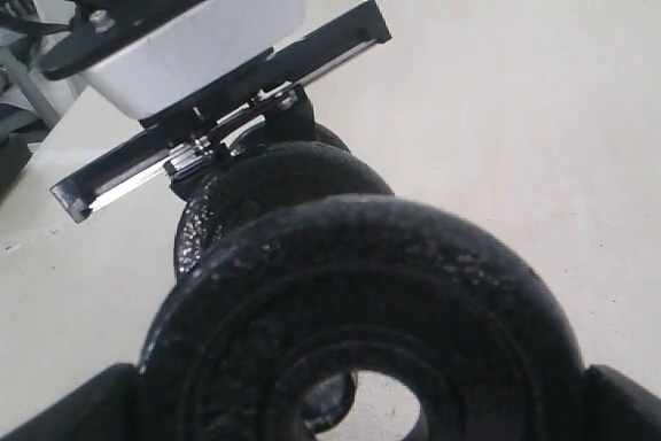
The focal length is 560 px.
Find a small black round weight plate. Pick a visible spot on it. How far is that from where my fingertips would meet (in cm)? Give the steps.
Where the fingertips would meet: pixel (363, 401), depth ≈ 12.0 cm
Small black round weight plate: pixel (388, 286), depth ≈ 10.6 cm
Forward = object depth − fingertip depth = 10.6 − 12.0 = -1.4 cm
Right of the fingertips ≈ 0.5 cm
Down from the fingertips ≈ -2.5 cm
Distance = √(forward² + right² + down²) = √((-1.4)² + 0.5² + (-2.5)²) = 2.9 cm
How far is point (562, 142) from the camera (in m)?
0.498
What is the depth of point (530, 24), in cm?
68.8
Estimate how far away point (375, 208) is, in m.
0.105
